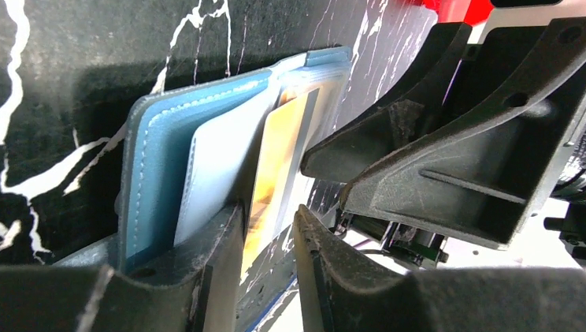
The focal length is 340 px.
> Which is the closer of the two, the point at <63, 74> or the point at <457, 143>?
the point at <63, 74>
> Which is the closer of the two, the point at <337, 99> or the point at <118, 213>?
the point at <118, 213>
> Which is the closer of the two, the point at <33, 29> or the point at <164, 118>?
the point at <33, 29>
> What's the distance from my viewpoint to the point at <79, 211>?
approx. 7.7 cm
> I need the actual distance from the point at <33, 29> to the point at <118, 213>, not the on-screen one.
approx. 5.0 cm
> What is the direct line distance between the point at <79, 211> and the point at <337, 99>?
approx. 15.9 cm
